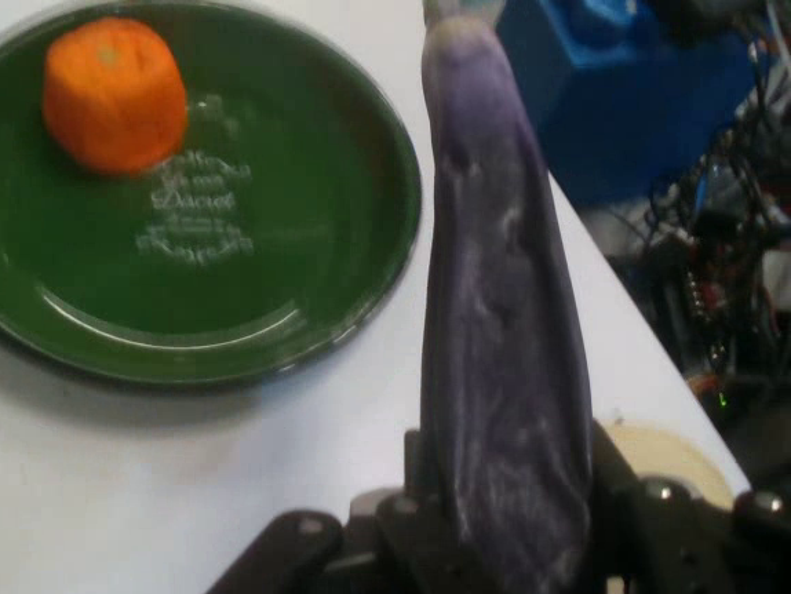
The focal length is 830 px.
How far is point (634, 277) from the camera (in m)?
0.825
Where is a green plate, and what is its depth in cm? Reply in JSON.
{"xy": [217, 268], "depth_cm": 39.3}
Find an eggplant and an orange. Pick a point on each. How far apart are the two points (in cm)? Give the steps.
Eggplant: at (505, 389), depth ≈ 16.2 cm
Orange: at (116, 99), depth ≈ 36.9 cm
Difference across the image ≈ 17.4 cm
Depth difference = 36.9 - 16.2 = 20.7 cm
Total distance = sqrt(difference across the image^2 + depth difference^2) = sqrt(17.4^2 + 20.7^2) = 27.0 cm
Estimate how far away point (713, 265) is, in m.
0.774
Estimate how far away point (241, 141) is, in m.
0.427
